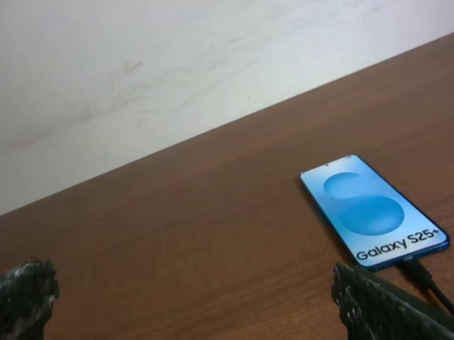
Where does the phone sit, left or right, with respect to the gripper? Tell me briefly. The phone? right.
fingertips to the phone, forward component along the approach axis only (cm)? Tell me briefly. Around 15 cm to go.
